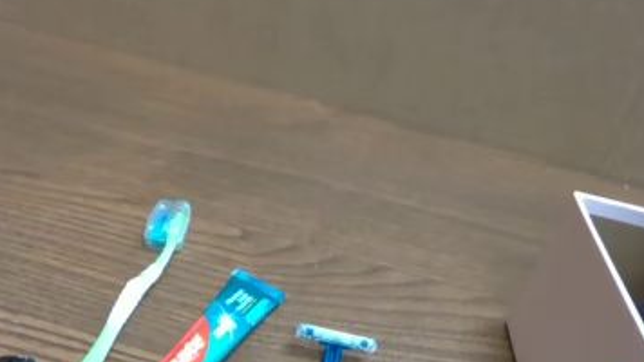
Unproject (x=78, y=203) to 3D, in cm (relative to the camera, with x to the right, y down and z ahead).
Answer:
(-16.4, 1.5, 39.3)

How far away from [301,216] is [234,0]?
0.261 meters

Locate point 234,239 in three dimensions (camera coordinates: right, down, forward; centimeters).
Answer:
(-5.9, 4.0, 39.5)

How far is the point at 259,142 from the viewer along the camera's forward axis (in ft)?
1.711

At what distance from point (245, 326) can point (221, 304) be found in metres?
0.019

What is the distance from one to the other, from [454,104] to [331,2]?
160 millimetres

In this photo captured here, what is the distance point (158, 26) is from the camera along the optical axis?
1.997ft

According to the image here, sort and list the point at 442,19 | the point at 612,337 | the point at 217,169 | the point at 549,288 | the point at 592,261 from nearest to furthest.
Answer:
the point at 612,337 < the point at 592,261 < the point at 549,288 < the point at 217,169 < the point at 442,19

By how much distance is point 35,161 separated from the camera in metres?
0.422

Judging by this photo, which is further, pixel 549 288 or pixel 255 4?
pixel 255 4

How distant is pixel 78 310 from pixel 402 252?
21.9 centimetres

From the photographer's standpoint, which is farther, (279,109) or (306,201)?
(279,109)

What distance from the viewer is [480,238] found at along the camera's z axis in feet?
1.519

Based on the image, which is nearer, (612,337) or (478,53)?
(612,337)

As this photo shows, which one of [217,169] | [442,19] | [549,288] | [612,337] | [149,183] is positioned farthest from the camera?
[442,19]

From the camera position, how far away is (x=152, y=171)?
446 millimetres

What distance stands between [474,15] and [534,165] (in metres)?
0.165

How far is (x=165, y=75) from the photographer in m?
0.602

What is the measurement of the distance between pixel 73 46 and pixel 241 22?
184 millimetres

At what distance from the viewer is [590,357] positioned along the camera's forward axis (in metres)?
0.264

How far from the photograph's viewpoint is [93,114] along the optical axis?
1.641 feet

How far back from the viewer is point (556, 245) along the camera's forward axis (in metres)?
0.327

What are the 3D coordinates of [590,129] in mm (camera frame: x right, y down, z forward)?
(271, -52, 595)
